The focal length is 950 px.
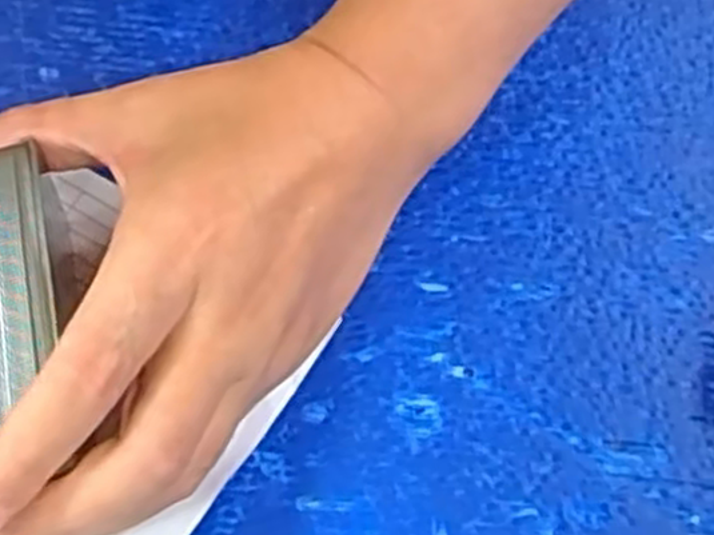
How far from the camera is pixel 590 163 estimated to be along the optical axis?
312 millimetres

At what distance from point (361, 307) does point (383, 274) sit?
13 mm

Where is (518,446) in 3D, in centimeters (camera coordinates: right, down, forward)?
(4.7, 5.2, 27.6)

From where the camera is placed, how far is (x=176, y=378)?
8.69 inches

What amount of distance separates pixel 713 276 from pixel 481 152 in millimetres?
81

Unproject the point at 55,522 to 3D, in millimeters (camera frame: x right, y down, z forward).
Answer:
(-70, 59, 213)

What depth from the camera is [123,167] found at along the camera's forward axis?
239 millimetres

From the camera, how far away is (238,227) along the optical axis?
23.1 cm

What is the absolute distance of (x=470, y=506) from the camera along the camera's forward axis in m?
0.268

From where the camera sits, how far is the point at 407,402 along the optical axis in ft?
0.912

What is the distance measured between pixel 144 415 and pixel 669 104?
0.203 m

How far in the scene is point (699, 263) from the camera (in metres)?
0.301

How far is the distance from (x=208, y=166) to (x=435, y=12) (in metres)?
0.074

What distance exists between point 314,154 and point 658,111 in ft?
0.433

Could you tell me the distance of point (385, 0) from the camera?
259 millimetres

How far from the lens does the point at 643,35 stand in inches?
13.05

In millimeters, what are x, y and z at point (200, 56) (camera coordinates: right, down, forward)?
(-52, -69, 322)

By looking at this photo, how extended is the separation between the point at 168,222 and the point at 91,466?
0.059 meters
